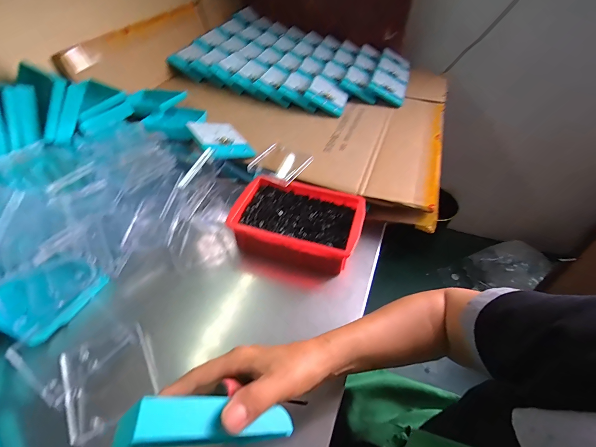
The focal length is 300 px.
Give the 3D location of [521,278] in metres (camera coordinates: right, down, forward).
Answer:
(0.925, 0.226, 1.229)

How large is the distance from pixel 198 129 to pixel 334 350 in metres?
0.457

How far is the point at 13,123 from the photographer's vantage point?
0.449 m

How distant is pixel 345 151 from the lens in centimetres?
60.9

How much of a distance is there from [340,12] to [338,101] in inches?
20.92

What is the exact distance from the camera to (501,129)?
2.945ft

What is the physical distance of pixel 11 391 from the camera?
1.183 ft

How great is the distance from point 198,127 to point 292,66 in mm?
376

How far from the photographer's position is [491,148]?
3.352ft

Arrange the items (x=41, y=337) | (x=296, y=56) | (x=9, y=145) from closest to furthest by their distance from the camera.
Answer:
(x=41, y=337)
(x=9, y=145)
(x=296, y=56)

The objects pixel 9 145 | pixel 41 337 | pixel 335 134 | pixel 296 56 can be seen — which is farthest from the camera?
pixel 296 56

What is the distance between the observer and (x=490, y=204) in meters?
1.367

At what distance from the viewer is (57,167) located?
481 mm

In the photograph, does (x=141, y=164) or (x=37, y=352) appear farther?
(x=141, y=164)

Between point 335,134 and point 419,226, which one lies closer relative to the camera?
point 419,226

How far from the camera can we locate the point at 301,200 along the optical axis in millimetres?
531

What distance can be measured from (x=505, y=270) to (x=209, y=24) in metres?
1.426

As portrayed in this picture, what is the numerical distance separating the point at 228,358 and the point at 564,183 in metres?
1.356

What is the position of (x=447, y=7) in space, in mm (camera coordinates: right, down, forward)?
(292, -421, 579)

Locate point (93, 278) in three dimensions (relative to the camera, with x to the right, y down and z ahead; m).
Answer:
(-0.286, 0.077, 0.414)

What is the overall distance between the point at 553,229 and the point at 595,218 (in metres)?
0.149

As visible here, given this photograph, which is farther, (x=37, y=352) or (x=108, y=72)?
(x=108, y=72)

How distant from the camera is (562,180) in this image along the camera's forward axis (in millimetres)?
1081
